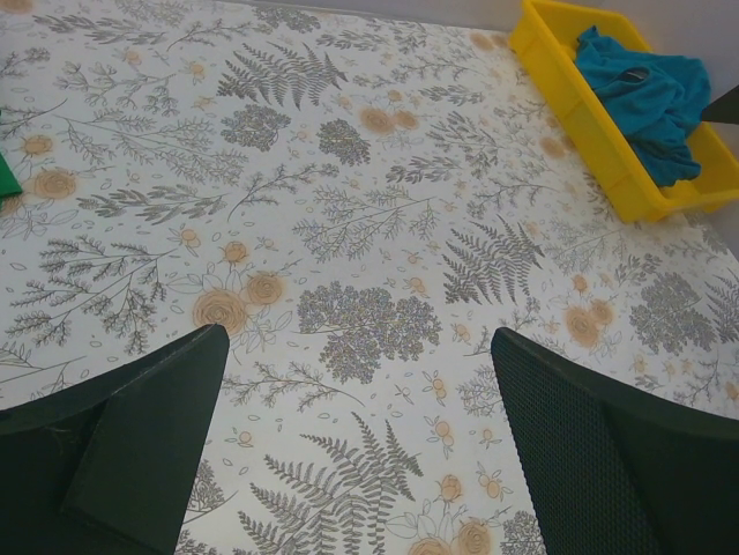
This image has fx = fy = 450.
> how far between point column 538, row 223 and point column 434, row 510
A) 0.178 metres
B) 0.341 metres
B
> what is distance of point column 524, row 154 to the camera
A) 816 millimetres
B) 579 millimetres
B
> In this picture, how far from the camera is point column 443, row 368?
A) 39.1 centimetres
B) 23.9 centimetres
A
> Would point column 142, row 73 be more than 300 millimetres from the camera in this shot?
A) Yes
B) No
A
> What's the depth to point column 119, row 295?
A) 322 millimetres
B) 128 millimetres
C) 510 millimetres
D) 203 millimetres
A
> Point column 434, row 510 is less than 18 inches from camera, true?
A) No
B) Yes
B
